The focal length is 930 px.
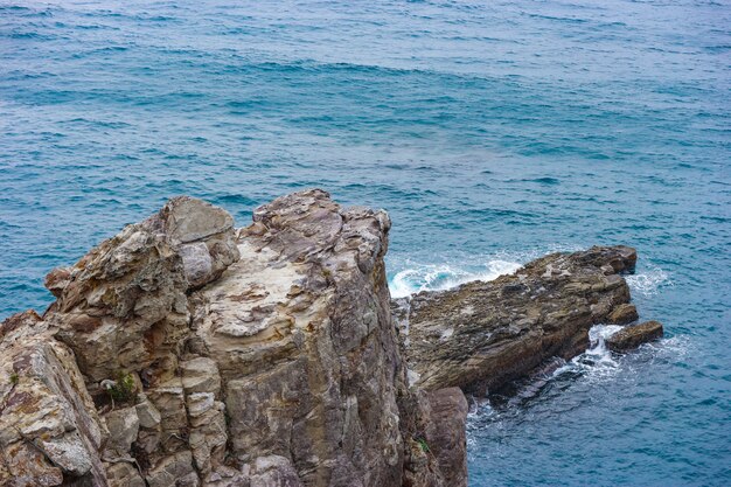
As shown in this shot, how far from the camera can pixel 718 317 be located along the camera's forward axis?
69.1m

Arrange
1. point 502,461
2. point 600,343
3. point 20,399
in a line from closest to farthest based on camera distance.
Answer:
point 20,399, point 502,461, point 600,343

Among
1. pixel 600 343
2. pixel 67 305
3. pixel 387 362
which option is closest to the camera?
pixel 67 305

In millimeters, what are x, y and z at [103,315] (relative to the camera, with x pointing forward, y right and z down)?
(25906, -7308, 2018)

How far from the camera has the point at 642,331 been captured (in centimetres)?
6356

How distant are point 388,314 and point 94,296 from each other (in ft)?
41.1

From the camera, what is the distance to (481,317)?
58688 millimetres

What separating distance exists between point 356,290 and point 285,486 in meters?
6.88

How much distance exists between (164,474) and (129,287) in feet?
17.6

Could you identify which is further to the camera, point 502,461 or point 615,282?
point 615,282

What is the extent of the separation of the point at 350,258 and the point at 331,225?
2882 millimetres

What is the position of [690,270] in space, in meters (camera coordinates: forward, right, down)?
(76.38, 26.73, 2.21)

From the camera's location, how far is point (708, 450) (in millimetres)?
53562

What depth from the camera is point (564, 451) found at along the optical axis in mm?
52812

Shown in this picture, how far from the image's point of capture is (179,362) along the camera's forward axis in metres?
27.6

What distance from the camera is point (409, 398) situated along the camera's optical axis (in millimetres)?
35531

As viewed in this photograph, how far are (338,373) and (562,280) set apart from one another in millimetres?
37189

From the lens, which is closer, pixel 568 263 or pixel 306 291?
pixel 306 291

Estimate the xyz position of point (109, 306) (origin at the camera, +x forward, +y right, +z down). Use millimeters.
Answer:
(25969, -7163, 1762)

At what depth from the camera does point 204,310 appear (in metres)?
29.4

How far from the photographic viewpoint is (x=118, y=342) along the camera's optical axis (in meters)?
26.0

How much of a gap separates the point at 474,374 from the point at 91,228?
1418 inches

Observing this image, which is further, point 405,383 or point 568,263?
point 568,263
